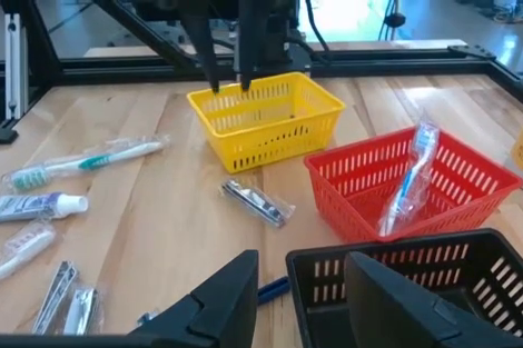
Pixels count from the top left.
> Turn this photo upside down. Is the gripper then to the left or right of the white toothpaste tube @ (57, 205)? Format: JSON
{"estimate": "left"}
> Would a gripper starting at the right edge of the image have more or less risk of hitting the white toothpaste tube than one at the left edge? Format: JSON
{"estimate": "less"}
